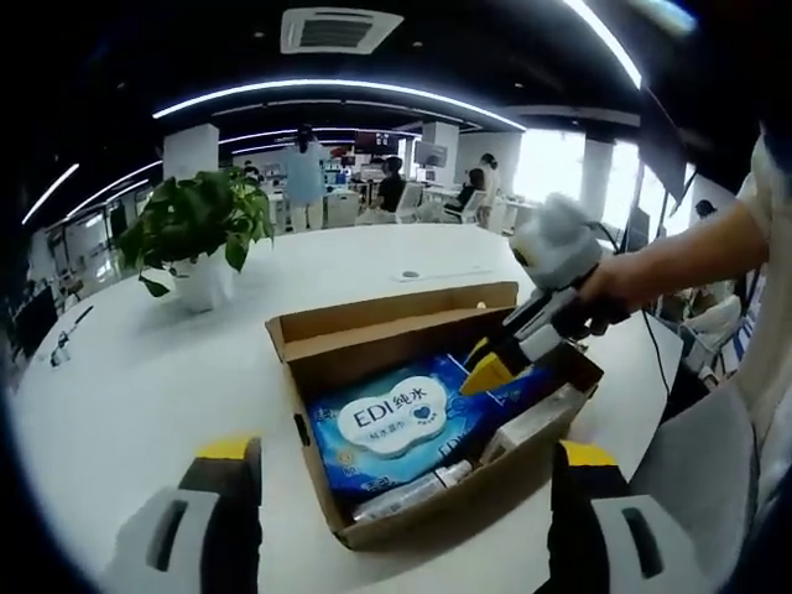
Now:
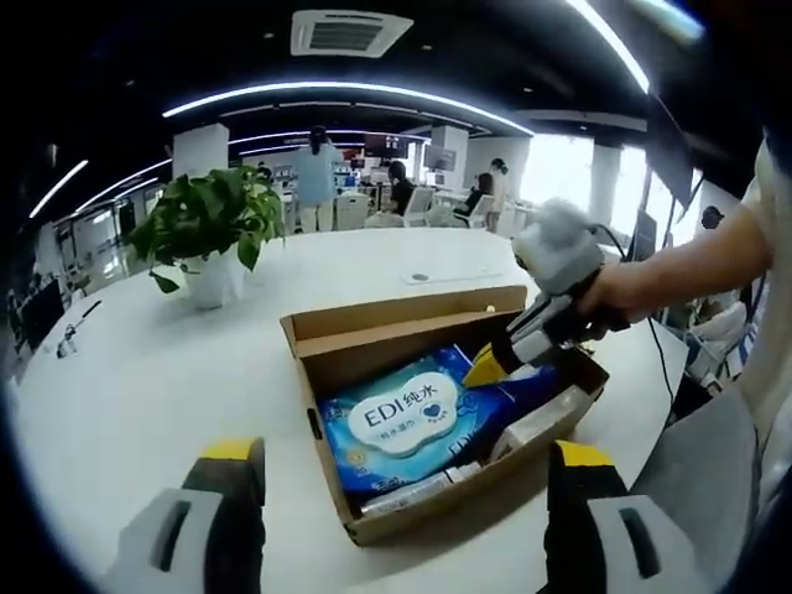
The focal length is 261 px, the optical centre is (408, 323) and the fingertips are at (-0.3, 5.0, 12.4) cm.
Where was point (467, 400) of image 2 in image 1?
[456, 404]
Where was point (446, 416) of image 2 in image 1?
[435, 418]
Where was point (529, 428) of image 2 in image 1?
[522, 429]
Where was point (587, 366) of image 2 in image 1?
[580, 363]
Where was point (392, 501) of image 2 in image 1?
[384, 507]
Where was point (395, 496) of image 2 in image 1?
[387, 501]
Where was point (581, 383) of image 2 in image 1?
[574, 380]
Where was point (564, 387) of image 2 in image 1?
[558, 386]
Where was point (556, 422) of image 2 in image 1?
[550, 422]
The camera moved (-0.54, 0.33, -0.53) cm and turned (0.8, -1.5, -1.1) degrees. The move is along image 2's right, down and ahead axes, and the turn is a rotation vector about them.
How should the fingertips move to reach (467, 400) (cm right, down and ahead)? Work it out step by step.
Same point in image 1: (456, 404)
Lens distortion: small
With the camera's turn undone = (456, 404) rotated by (-0.8, 1.5, 1.1) degrees = (462, 409)
Parallax in y = 409 - 400 = 9 px, too small to triangulate
Depth by eye ≈ 24.6 cm
Right of the camera ≈ 5.8 cm
Down from the camera ≈ 7.7 cm
From the fingertips = (right, down, depth) - fingertips = (5.8, 7.7, 24.6) - (-0.3, 5.0, 12.4) = (6.1, 2.7, 12.2) cm
Between the fingers? no
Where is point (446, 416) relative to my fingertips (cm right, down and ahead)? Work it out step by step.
Same point in image 1: (435, 418)
Lens distortion: small
With the camera's turn undone = (435, 418) rotated by (-0.8, 1.5, 1.1) degrees = (440, 423)
Parallax in y = 423 - 416 = 7 px, too small to triangulate
Depth by eye ≈ 23.4 cm
Right of the camera ≈ 3.6 cm
Down from the camera ≈ 8.8 cm
From the fingertips = (right, down, depth) - fingertips = (3.6, 8.8, 23.4) - (-0.3, 5.0, 12.4) = (3.9, 3.8, 11.0) cm
Between the fingers? no
